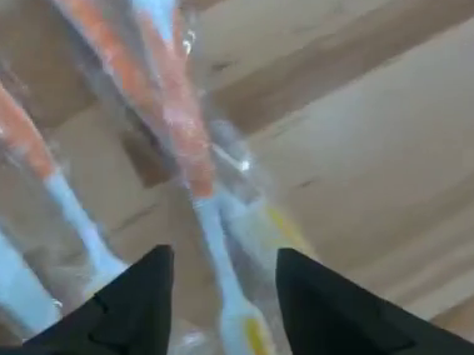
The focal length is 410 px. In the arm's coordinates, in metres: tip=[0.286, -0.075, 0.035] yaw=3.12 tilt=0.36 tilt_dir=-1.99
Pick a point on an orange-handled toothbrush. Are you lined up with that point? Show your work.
Orange-handled toothbrush: at (181, 118)
Going straight down, the gripper lands at: (203, 252)
Gap right in the picture ≈ -0.008 m
Gap up in the picture ≈ 0.044 m
Picture right, in the arm's axes = (cos(yaw), sin(yaw)) = (cos(3.12), sin(3.12)) = (-1.000, 0.022)
Picture up, in the arm's axes = (-sin(yaw), cos(yaw)) = (-0.022, -1.000)
Move = gap right · picture right + gap up · picture up = -0.008 · (-1.000, 0.022) + 0.044 · (-0.022, -1.000) = (0.007, -0.044) m
Goal = tip + move = (0.286, -0.075) + (0.007, -0.044) = (0.293, -0.119) m
Distance to move = √(0.007² + (-0.044)²) = 0.045 m
Lined up (within 0.02 m)? 0.045 ≥ 0.02, so no
